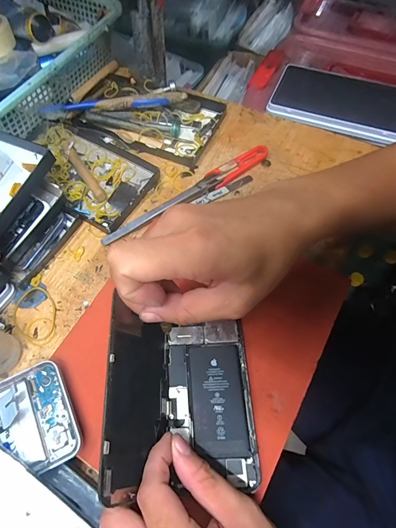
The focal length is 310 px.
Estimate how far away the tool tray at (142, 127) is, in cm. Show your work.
Edge pixels: (85, 99), (211, 137)
Actual size across the view ≈ 17.1 cm
Size in the image = √((211 − 85)² + (137 − 99)²) = 132 px
Depth = focal length × actual size / size in the image = 310 × 17.1 / 132 = 40.2 cm
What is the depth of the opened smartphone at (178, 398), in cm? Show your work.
Edge pixels: (115, 291), (113, 506)
Actual size across the view ≈ 16.0 cm
Size in the image = √((115 − 113)² + (506 − 291)²) = 215 px
Depth = focal length × actual size / size in the image = 310 × 16.0 / 215 = 23.1 cm
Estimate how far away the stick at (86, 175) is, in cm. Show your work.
Edge pixels: (63, 140), (104, 201)
Actual size across the view ≈ 8.7 cm
Size in the image = √((104 − 63)² + (201 − 140)²) = 73 px
Depth = focal length × actual size / size in the image = 310 × 8.7 / 73 = 36.9 cm
